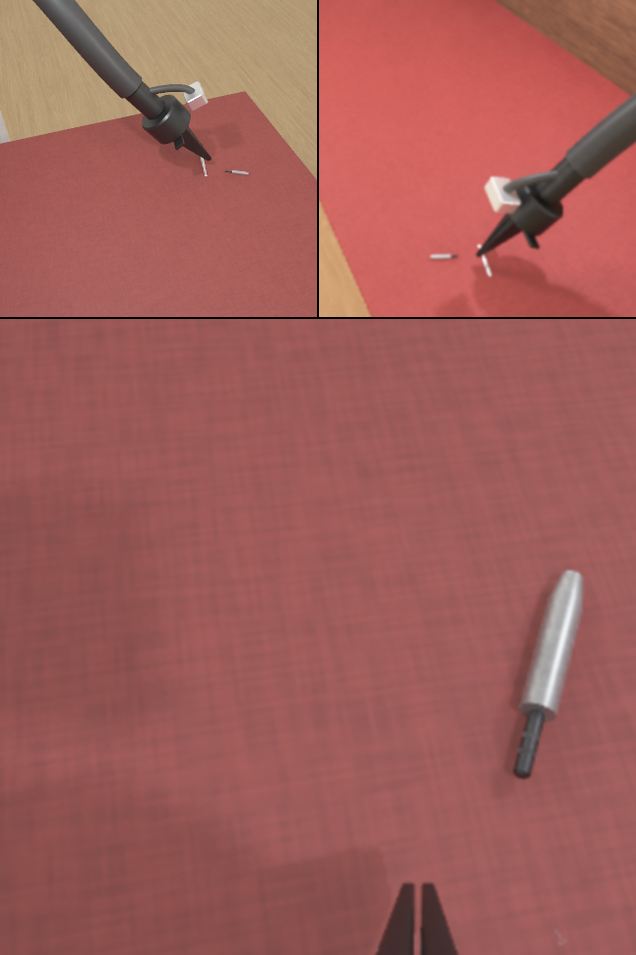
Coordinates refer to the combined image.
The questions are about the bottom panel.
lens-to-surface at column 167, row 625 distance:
0.183 metres
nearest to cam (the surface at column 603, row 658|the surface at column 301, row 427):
The surface at column 603, row 658
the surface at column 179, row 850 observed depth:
0.161 metres
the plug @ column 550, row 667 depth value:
0.169 metres
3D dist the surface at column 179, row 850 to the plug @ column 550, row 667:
0.078 metres
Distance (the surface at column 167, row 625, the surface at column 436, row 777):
0.063 metres
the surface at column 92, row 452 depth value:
0.205 metres
